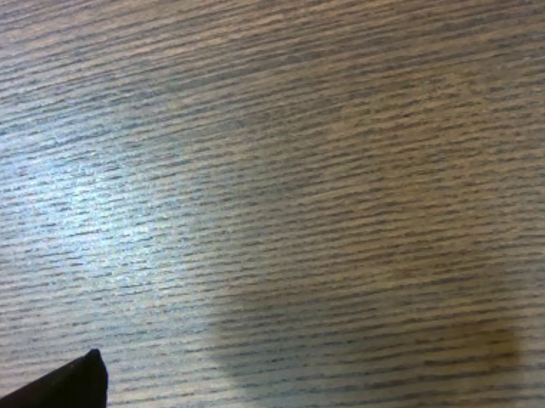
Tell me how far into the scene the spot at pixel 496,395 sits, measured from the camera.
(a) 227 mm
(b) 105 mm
(b) 105 mm
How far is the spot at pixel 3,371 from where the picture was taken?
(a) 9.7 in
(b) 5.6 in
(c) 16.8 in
(b) 5.6 in
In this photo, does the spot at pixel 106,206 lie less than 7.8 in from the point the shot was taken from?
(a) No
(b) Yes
(b) Yes
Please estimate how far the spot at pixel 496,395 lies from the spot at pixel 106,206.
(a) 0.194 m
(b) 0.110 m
(b) 0.110 m
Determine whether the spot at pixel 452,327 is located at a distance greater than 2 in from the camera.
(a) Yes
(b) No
(a) Yes
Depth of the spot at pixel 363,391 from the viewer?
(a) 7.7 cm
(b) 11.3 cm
(b) 11.3 cm
